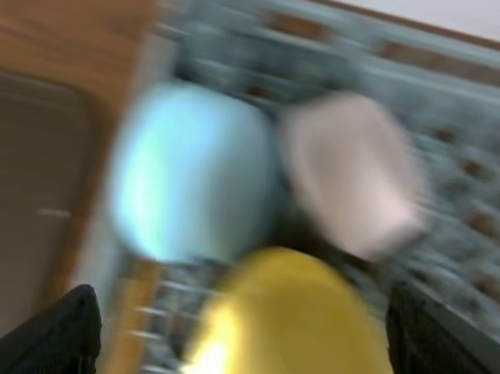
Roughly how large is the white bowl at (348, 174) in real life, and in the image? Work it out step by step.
True span ≈ 11.3 cm
Edge pixels: (315, 99), (394, 248)
Apparent span = √((394 - 315)² + (248 - 99)²) = 169 px
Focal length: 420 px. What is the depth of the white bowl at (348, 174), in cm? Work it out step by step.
Distance from the camera = focal length × true span / apparent span = 420 × 11.3 / 169 = 28.1 cm
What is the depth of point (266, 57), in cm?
36.9
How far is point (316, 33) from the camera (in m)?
0.341
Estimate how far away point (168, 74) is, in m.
0.306
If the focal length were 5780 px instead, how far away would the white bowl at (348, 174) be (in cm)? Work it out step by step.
Distance from the camera = focal length × true span / apparent span = 5780 × 11.3 / 169 = 386.5 cm
